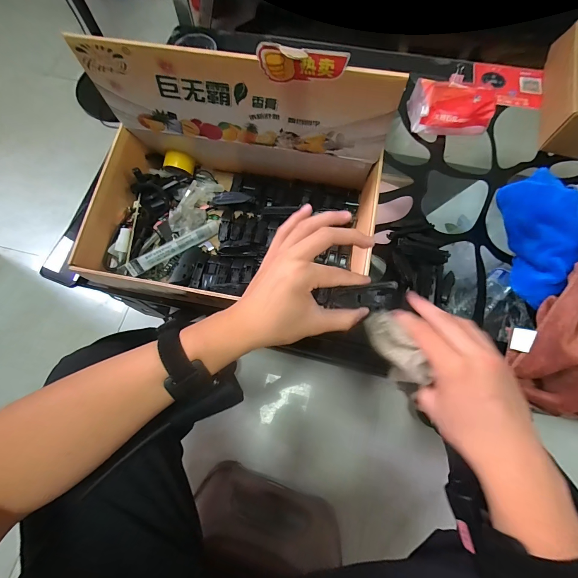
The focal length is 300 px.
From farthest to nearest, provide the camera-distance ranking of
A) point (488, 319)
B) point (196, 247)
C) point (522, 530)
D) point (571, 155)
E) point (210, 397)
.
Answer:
point (488, 319)
point (571, 155)
point (196, 247)
point (210, 397)
point (522, 530)

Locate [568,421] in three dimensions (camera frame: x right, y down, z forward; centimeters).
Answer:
(81.0, 38.3, 86.3)

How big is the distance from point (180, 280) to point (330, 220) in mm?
292

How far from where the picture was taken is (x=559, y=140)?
0.573 metres

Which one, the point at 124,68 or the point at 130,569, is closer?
the point at 130,569

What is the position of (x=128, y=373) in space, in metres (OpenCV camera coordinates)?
(-0.136, 0.072, 0.253)

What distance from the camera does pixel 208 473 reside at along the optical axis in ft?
2.524

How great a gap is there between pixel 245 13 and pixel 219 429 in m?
1.924

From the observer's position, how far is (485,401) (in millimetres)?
230

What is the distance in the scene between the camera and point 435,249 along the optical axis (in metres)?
0.504

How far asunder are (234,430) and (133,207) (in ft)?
2.028

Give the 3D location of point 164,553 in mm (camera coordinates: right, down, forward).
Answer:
(-154, 327, 369)

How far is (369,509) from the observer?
2.580 feet

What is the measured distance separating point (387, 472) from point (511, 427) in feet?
2.361

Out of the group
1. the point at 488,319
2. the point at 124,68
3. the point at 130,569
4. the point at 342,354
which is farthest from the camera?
the point at 342,354

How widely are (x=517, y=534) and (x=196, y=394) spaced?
270 millimetres

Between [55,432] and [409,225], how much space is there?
54.3 cm

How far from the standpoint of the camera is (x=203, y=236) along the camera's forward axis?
1.736 ft

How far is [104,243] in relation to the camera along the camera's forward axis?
48.5cm

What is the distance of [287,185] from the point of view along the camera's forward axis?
0.541 m

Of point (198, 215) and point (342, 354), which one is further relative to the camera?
point (342, 354)

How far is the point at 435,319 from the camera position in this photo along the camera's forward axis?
0.910ft

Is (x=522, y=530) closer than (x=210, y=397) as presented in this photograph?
Yes
